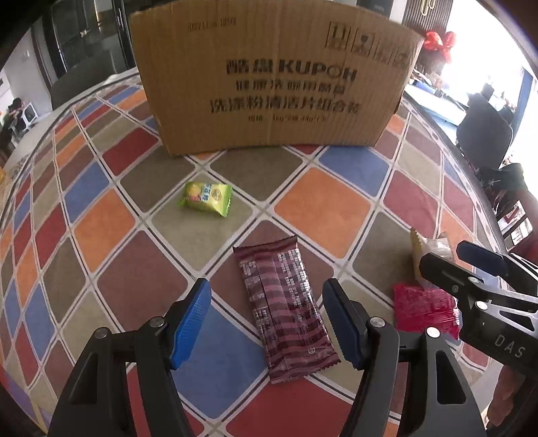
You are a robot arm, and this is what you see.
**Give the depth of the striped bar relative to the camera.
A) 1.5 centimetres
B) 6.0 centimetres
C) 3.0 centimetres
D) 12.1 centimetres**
D

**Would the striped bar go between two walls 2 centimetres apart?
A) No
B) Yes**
A

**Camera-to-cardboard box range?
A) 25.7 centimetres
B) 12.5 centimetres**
B

